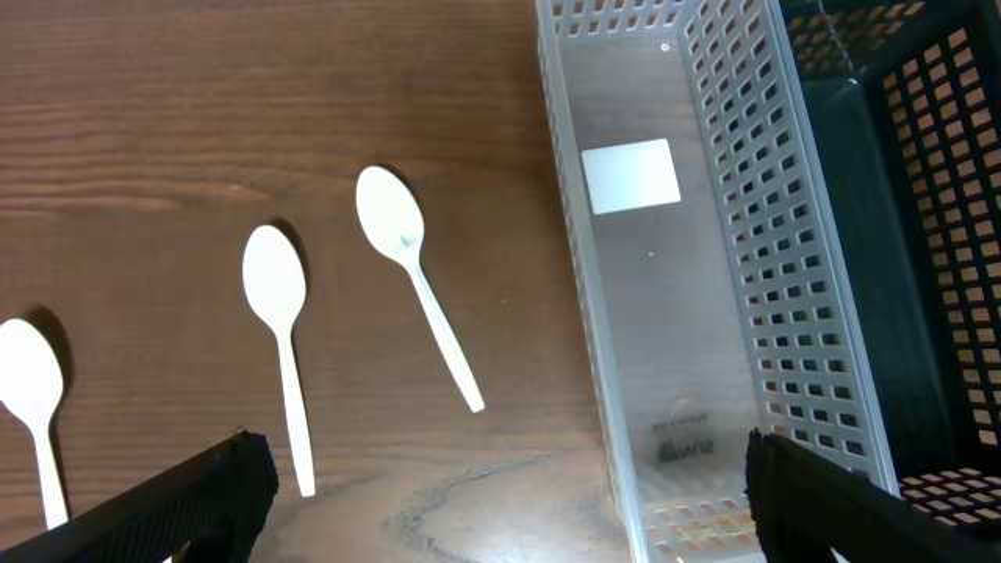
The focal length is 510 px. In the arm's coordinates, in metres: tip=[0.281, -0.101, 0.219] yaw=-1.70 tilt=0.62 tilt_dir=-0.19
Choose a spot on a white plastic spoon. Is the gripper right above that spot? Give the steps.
White plastic spoon: pixel (28, 365)
Going straight down, the gripper lands at: (484, 394)
Gap right in the picture: about -0.279 m
Gap up in the picture: about 0.014 m
Picture right, in the arm's axes = (cos(yaw), sin(yaw)) = (cos(-1.70), sin(-1.70)) = (-0.129, -0.992)
Picture up, in the arm's axes = (-sin(yaw), cos(yaw)) = (0.992, -0.129)
Move = gap right * picture right + gap up * picture up = -0.279 * (-0.129, -0.992) + 0.014 * (0.992, -0.129) = (0.050, 0.275) m
Target = tip + move = (0.281, -0.101) + (0.050, 0.275) = (0.331, 0.174) m
Distance to move = sqrt(0.050^2 + 0.275^2) = 0.280 m
Lined up (within 0.02 m)? 0.280 >= 0.02, so no
